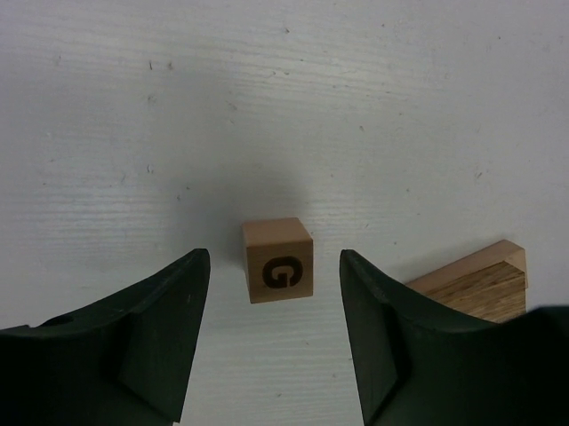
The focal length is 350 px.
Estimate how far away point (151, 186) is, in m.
0.161
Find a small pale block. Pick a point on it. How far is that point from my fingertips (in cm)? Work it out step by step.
Where the fingertips would meet: at (271, 273), depth ≈ 14.8 cm
Small pale block: at (279, 246), depth ≈ 15.2 cm
Ahead = object depth - fingertip depth = 15.2 - 14.8 = 0.4 cm
Right of the fingertips ≈ 0.4 cm
Down from the fingertips ≈ -1.1 cm
Total distance = sqrt(ahead^2 + right^2 + down^2) = sqrt(0.4^2 + 0.4^2 + (-1.1)^2) = 1.2 cm
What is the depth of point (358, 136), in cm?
17.4
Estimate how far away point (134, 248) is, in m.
0.168
